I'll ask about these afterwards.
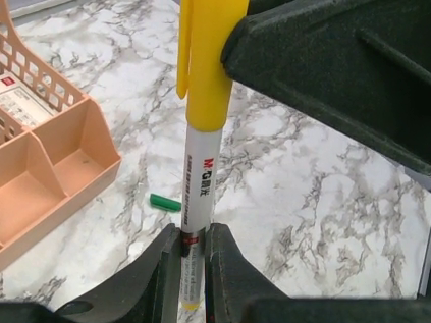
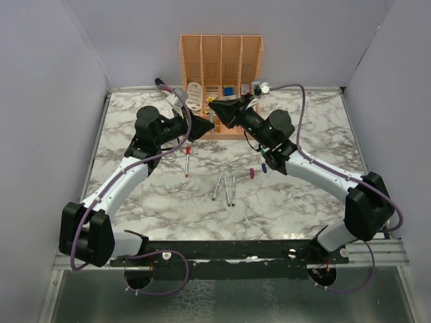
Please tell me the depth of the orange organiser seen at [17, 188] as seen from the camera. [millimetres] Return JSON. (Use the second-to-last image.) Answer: {"estimate_mm": 405}
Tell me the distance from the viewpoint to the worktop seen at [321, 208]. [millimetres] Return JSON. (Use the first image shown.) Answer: {"estimate_mm": 603}
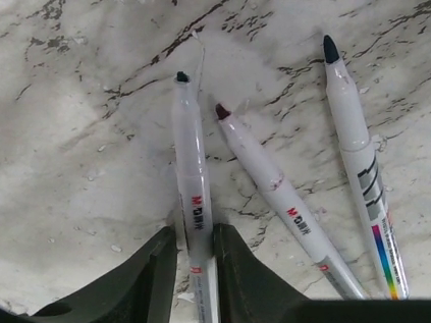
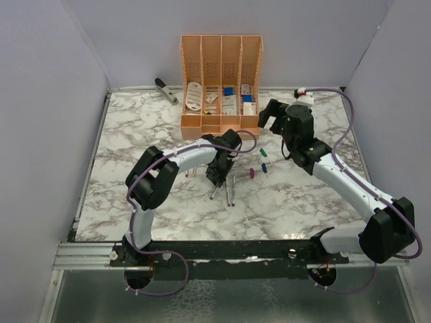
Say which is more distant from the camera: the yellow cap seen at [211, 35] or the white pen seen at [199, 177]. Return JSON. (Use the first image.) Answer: {"estimate": "white pen"}
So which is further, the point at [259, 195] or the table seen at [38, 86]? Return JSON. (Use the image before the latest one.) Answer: {"estimate": "point at [259, 195]"}
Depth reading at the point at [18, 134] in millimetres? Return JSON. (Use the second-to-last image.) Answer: {"estimate_mm": 117}
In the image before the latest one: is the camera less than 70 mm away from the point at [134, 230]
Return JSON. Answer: {"estimate": false}
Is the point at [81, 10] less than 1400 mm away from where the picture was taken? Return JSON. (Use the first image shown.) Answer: {"estimate": true}
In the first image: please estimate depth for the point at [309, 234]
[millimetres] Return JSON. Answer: {"estimate_mm": 560}
